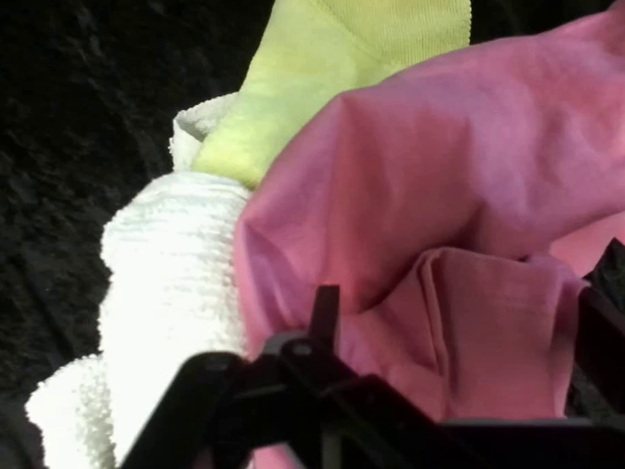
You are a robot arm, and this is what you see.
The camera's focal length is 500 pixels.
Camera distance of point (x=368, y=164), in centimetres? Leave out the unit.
17.0
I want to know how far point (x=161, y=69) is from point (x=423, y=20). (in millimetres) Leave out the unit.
154
